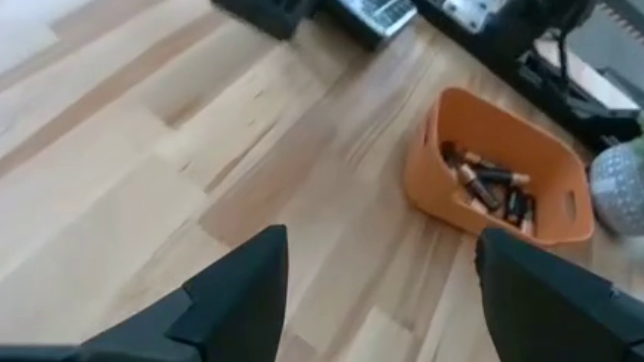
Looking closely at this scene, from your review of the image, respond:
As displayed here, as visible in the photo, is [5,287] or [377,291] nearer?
[5,287]

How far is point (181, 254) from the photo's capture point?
0.961 ft

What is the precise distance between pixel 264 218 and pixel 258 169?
3.8 cm

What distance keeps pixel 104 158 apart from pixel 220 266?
0.821 ft

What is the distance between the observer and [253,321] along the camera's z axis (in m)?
0.08

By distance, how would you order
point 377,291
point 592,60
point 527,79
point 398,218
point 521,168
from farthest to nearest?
1. point 592,60
2. point 527,79
3. point 521,168
4. point 398,218
5. point 377,291

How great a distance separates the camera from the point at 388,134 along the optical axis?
0.42 metres

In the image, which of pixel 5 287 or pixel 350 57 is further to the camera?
pixel 350 57

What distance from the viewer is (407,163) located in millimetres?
397

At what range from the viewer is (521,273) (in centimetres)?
8.2

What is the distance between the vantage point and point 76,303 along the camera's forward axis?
0.26 metres

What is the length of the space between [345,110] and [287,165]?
0.283 ft

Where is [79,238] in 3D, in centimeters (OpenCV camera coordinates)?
(-13.5, 3.2, 27.4)

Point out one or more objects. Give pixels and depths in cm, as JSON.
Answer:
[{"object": "orange tray", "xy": [497, 186], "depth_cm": 43.1}]

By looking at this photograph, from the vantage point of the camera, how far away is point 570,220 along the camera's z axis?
1.296 feet

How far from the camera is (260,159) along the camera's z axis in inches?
13.82

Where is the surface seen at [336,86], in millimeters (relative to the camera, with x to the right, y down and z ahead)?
(13, -83, 424)
